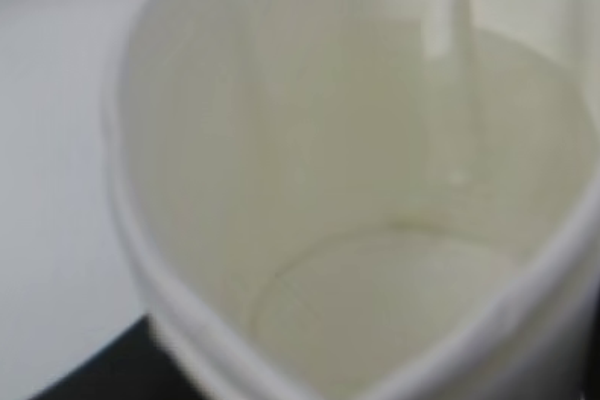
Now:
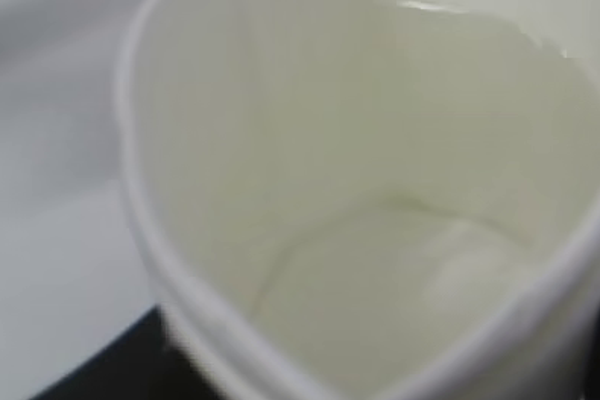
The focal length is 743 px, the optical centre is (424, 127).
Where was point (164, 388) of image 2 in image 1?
on the gripper
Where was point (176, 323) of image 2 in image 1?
on the gripper
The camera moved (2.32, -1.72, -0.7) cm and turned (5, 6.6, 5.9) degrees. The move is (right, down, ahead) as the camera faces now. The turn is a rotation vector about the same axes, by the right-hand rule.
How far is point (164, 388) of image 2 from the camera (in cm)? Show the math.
In image 1: it moves with the camera, so can't triangulate
Estimated depth ≈ 7.9 cm
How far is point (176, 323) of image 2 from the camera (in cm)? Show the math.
In image 1: it moves with the camera, so can't triangulate
Estimated depth ≈ 9.1 cm
